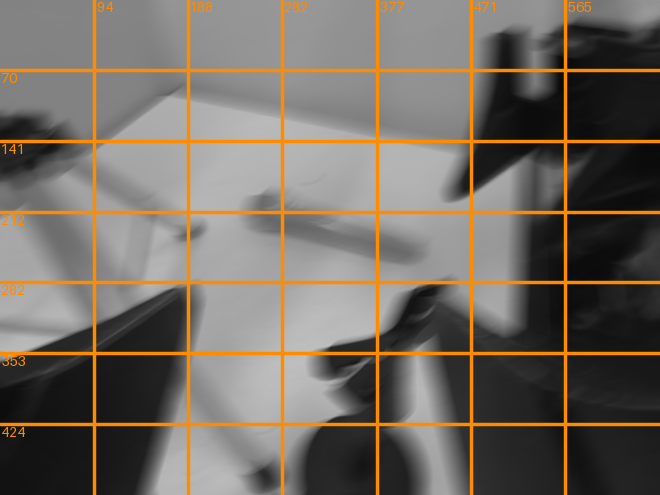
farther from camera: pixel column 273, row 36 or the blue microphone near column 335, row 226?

Pixel column 273, row 36.

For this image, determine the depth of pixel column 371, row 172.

About 705 mm.

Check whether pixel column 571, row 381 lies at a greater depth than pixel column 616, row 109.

No.

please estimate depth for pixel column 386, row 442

About 393 mm.

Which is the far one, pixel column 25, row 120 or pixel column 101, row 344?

Pixel column 25, row 120.

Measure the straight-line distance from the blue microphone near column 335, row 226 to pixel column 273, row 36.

About 424 mm.

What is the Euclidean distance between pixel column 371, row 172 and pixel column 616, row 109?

About 472 mm.

